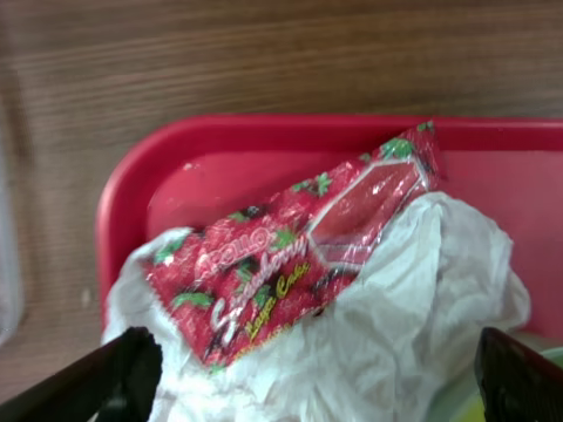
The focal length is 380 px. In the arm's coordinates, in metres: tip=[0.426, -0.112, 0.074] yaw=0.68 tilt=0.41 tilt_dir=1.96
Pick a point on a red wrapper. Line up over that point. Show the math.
Red wrapper: pixel (256, 271)
Where the gripper would land: (296, 280)
Offset right in the image ~ -0.017 m
Offset up in the image ~ 0.005 m
Image right, in the arm's axes = (cos(yaw), sin(yaw)) = (cos(0.68), sin(0.68)) = (0.778, 0.629)
Image up, in the arm's axes = (-sin(yaw), cos(yaw)) = (-0.629, 0.778)
Move = offset right * image right + offset up * image up = -0.017 * (0.778, 0.629) + 0.005 * (-0.629, 0.778) = (-0.016, -0.007) m
New position = tip + move = (0.426, -0.112) + (-0.016, -0.007) = (0.410, -0.119) m
Length of the move = sqrt((-0.016)**2 + (-0.007)**2) = 0.017 m
Lined up before moving (within 0.02 m)? 0.017 < 0.02, so yes
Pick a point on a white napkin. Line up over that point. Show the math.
White napkin: pixel (358, 367)
Where the gripper would land: (296, 280)
Offset right in the image ~ 0.024 m
Offset up in the image ~ -0.034 m
Image right, in the arm's axes = (cos(yaw), sin(yaw)) = (cos(0.68), sin(0.68)) = (0.778, 0.629)
Image up, in the arm's axes = (-sin(yaw), cos(yaw)) = (-0.629, 0.778)
Move = offset right * image right + offset up * image up = 0.024 * (0.778, 0.629) + (-0.034) * (-0.629, 0.778) = (0.040, -0.011) m
New position = tip + move = (0.426, -0.112) + (0.040, -0.011) = (0.466, -0.123) m
Length of the move = sqrt(0.040**2 + (-0.011)**2) = 0.041 m
Lined up before moving (within 0.02 m)? 0.041 >= 0.02, so no
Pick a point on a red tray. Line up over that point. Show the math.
Red tray: pixel (545, 174)
Where the gripper would land: (296, 280)
Offset right in the image ~ 0.126 m
Offset up in the image ~ 0.047 m
Image right, in the arm's axes = (cos(yaw), sin(yaw)) = (cos(0.68), sin(0.68)) = (0.778, 0.629)
Image up, in the arm's axes = (-sin(yaw), cos(yaw)) = (-0.629, 0.778)
Move = offset right * image right + offset up * image up = 0.126 * (0.778, 0.629) + 0.047 * (-0.629, 0.778) = (0.068, 0.116) m
New position = tip + move = (0.426, -0.112) + (0.068, 0.116) = (0.494, 0.004) m
Length of the move = sqrt(0.068**2 + 0.116**2) = 0.134 m
Lined up before moving (within 0.02 m)? 0.134 >= 0.02, so no
